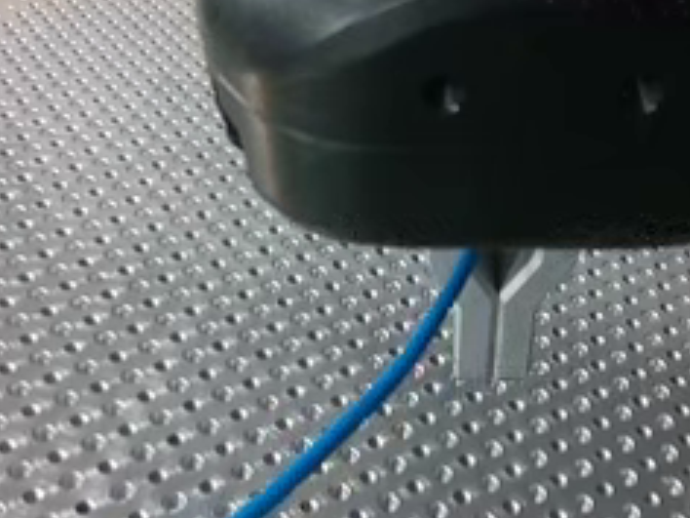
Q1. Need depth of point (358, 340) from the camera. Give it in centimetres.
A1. 43.0 cm

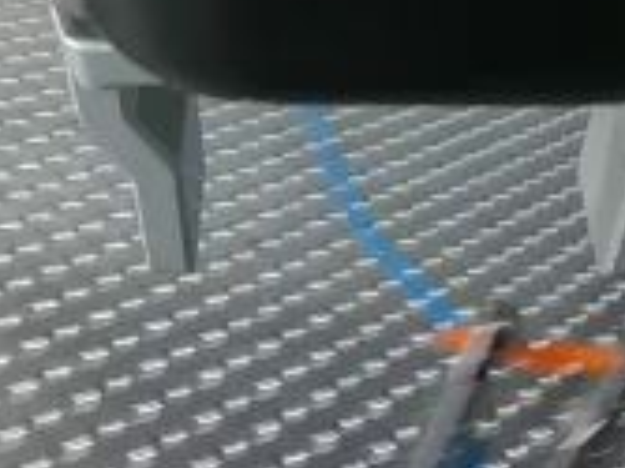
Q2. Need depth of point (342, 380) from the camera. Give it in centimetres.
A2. 40.9 cm

